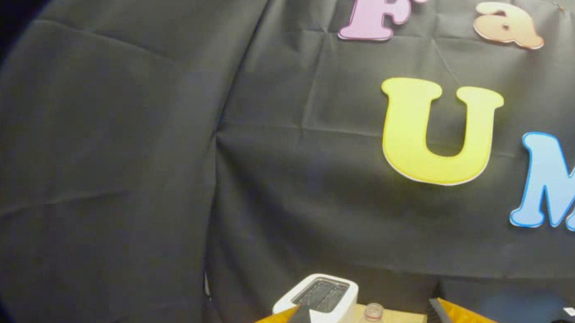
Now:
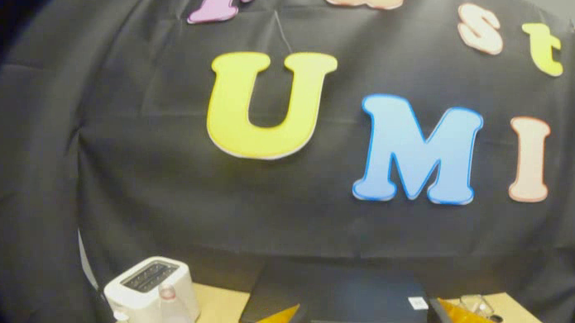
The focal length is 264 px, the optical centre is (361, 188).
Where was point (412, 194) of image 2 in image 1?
[555, 222]
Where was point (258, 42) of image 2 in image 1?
[423, 69]
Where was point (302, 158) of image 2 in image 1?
[475, 186]
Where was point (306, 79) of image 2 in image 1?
[478, 113]
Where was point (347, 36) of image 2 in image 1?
[503, 73]
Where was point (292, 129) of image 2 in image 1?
[468, 159]
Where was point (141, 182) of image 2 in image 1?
[296, 197]
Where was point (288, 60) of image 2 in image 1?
[459, 92]
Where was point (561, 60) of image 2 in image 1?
out of view
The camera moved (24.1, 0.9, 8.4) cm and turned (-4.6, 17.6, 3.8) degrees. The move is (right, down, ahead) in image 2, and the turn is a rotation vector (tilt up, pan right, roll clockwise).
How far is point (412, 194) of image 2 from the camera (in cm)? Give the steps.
Same point in image 1: (555, 222)
Lens distortion: too large to triangulate
Depth ≈ 71.3 cm
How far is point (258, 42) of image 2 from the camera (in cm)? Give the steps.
Same point in image 1: (423, 69)
Lens distortion: too large to triangulate
Depth ≈ 61.5 cm
